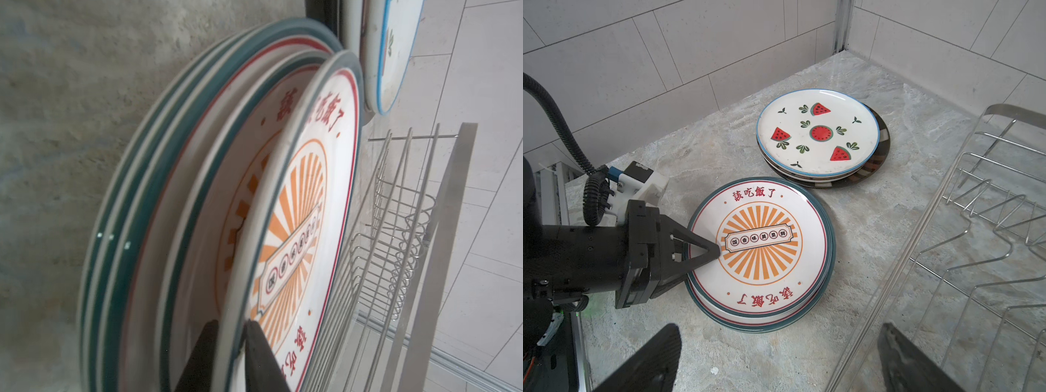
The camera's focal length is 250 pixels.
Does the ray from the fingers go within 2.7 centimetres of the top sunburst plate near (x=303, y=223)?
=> No.
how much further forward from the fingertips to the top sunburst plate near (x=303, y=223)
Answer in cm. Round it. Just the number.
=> 6
